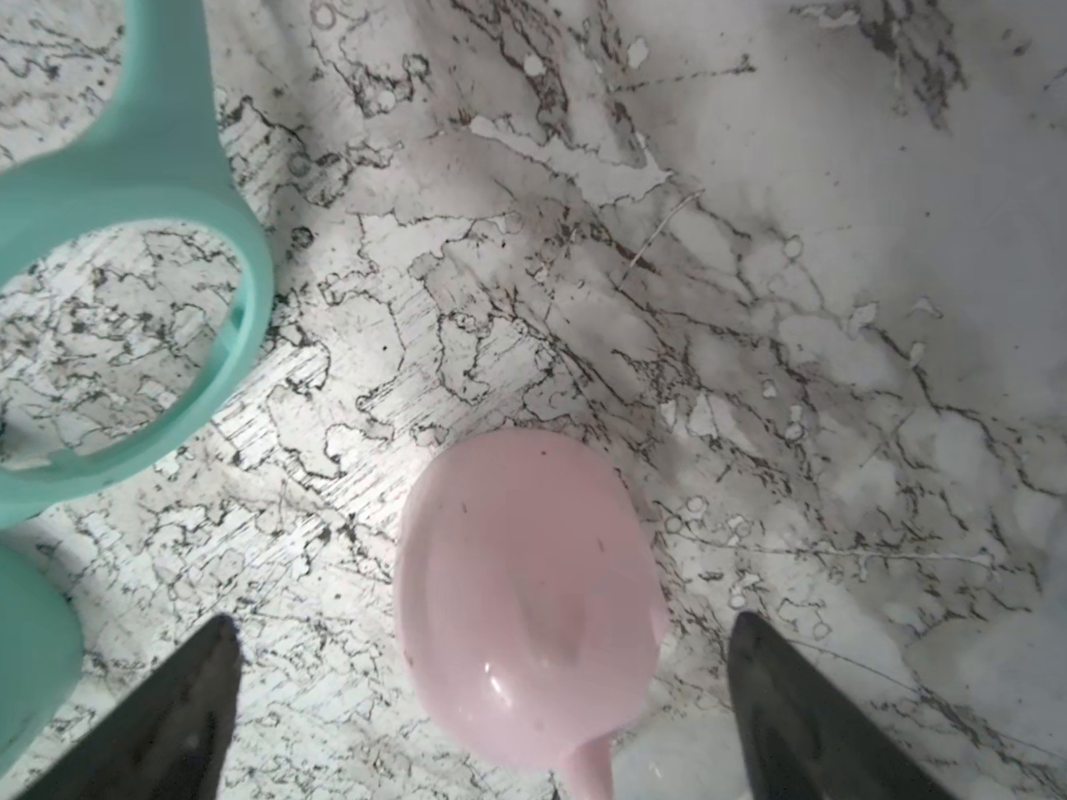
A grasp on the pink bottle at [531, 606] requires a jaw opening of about 58 mm.
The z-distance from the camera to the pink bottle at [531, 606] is 107 mm.
